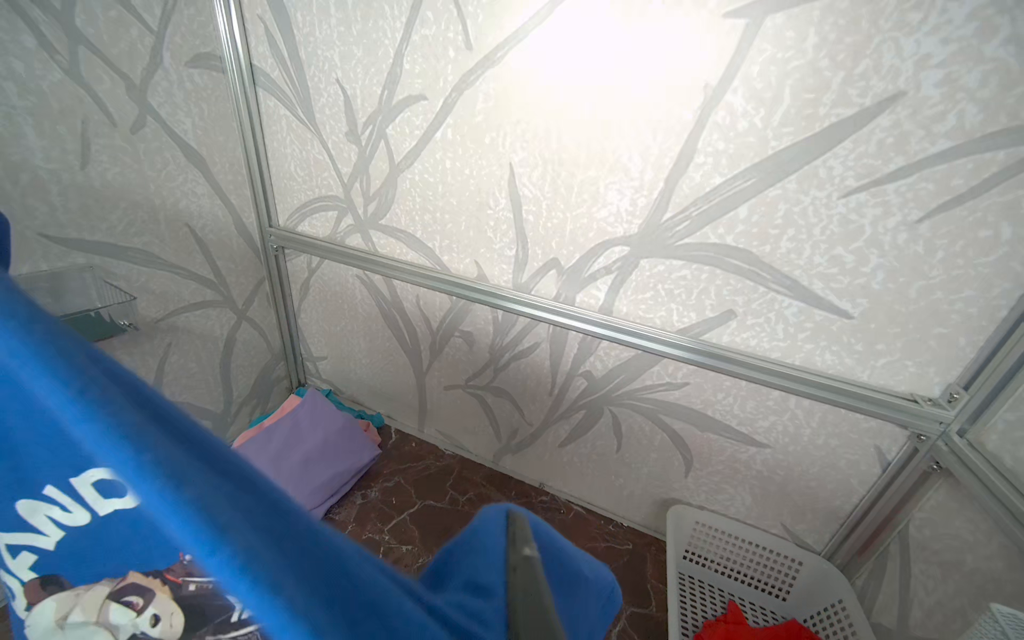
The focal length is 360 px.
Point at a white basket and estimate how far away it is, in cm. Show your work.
Position in the image: (743, 559)
Opposite edges: (666, 572), (840, 572)
Span in the image = 840 − 666 = 174 px
Real span ≈ 28.3 cm
Depth = focal length × real span / span in the image = 360 × 28.3 / 174 = 58.6 cm
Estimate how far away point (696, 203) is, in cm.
50.5
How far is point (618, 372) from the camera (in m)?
0.647
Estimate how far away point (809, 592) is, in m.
0.581
